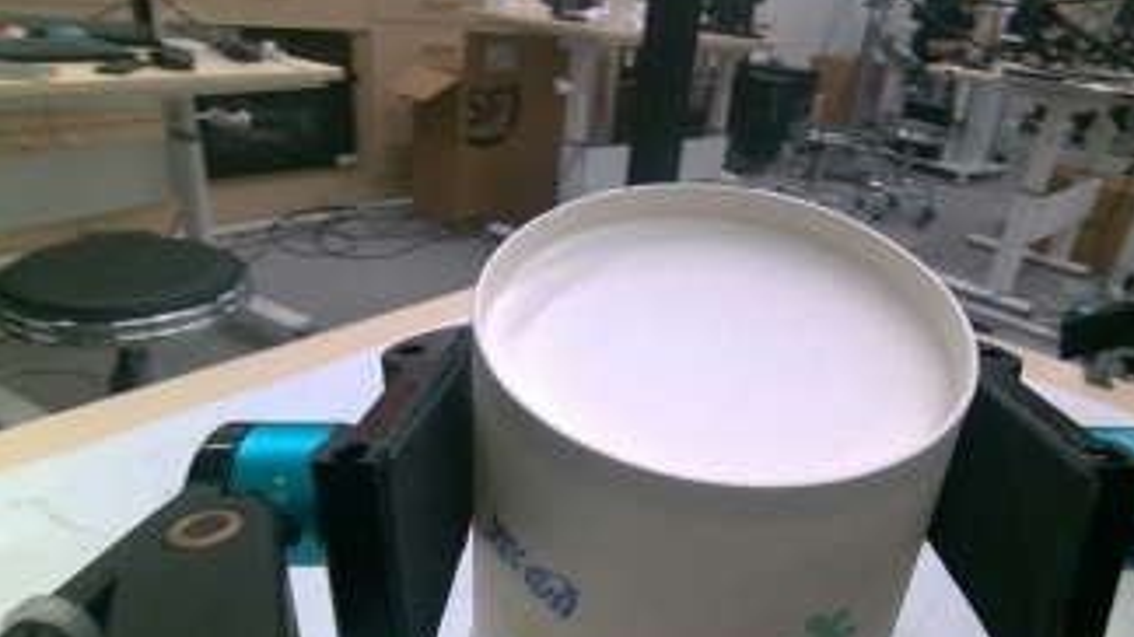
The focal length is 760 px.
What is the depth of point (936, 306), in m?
0.094
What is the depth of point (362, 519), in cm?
7.3
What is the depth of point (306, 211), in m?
2.745
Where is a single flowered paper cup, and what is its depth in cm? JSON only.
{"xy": [705, 481], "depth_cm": 7.2}
